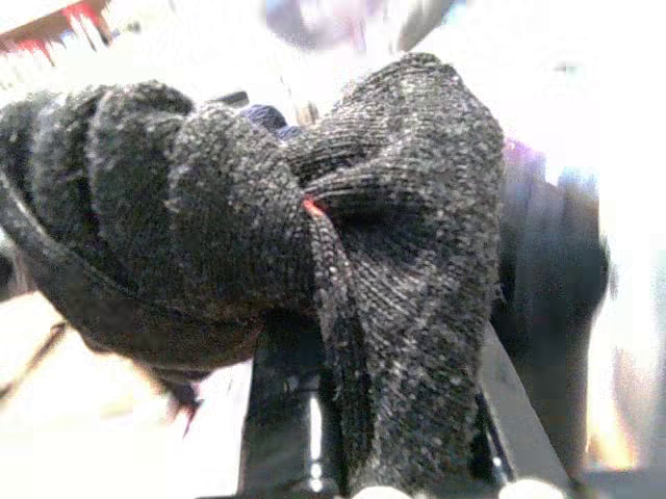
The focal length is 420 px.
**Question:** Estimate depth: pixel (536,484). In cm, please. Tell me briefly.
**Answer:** 6.1 cm, roughly.

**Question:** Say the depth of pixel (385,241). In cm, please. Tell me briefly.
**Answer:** Roughly 5.6 cm.

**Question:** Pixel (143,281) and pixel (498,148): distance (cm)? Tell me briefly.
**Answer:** 5.6 cm

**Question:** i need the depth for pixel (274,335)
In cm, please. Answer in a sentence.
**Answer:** It's roughly 6.4 cm from the lens.

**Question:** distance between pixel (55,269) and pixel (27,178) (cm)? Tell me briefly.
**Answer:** Estimated: 1.5 cm.

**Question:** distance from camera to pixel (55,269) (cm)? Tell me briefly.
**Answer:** Looks like 6.4 cm.

